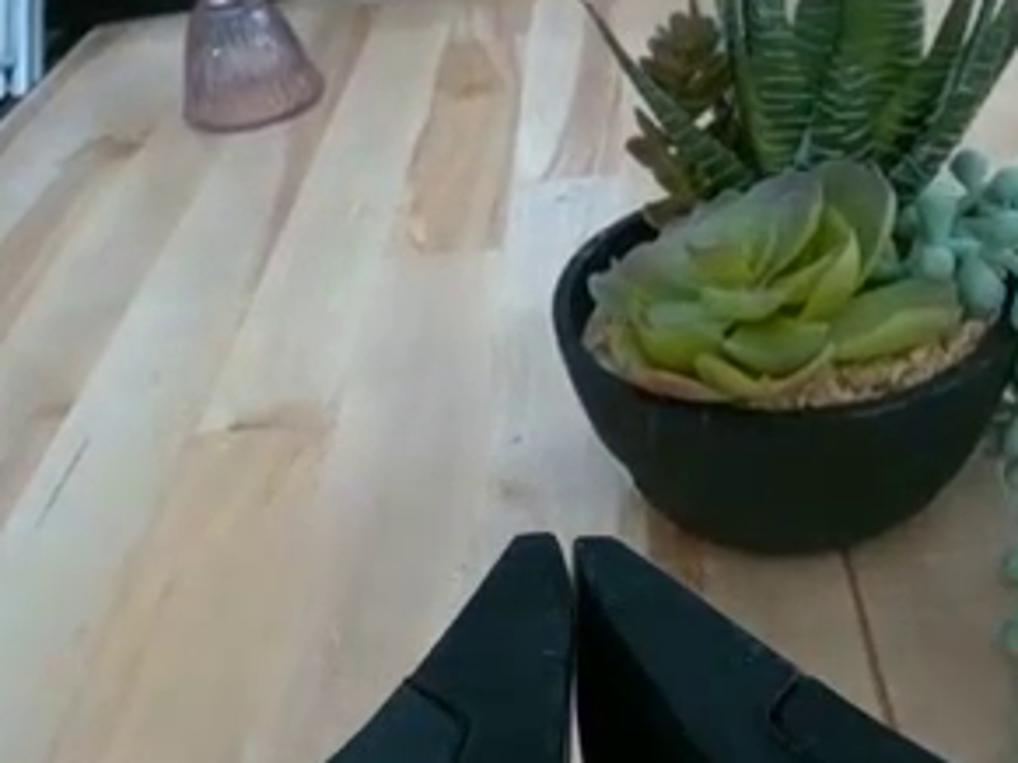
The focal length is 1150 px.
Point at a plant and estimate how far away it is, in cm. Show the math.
Location: (739, 306)
Edge pixels: (607, 345), (887, 247)
Span in pixels = sqrt((887 - 607)**2 + (345 - 247)**2) = 297 px
Real span ~ 5.8 cm
Depth = focal length * real span / span in pixels = 1150 * 5.8 / 297 = 22.5 cm
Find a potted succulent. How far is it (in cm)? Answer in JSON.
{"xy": [816, 320], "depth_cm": 22.0}
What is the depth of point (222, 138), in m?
0.521
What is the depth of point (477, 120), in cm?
49.2
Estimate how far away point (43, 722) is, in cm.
25.7
